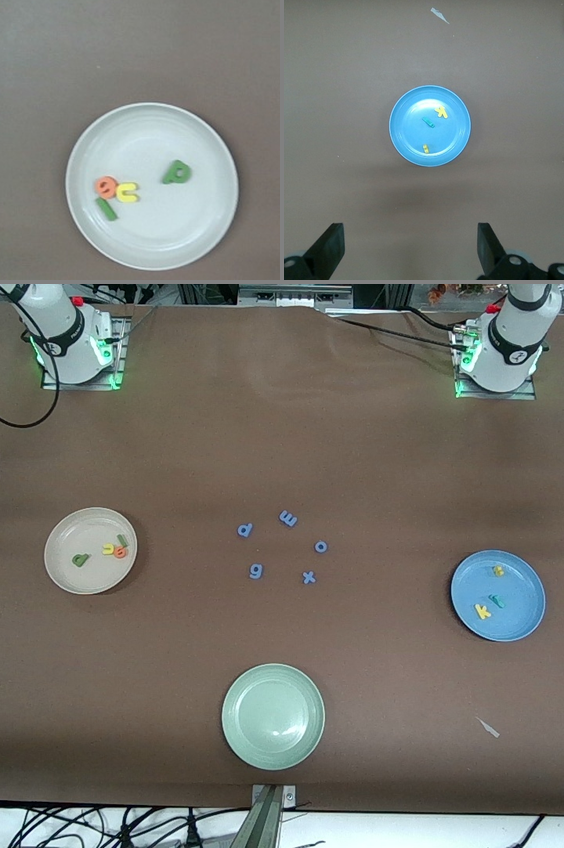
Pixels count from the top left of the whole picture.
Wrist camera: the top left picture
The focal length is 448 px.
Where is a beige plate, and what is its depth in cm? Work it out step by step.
Location: (152, 120)
Endpoints: (65, 186), (238, 186)
Span in pixels = 238 - 65 = 173 px
True span: about 20.1 cm
Distance = focal length * true span / span in pixels = 448 * 20.1 / 173 = 52.1 cm
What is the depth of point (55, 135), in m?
0.528
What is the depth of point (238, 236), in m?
0.556
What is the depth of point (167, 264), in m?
0.550
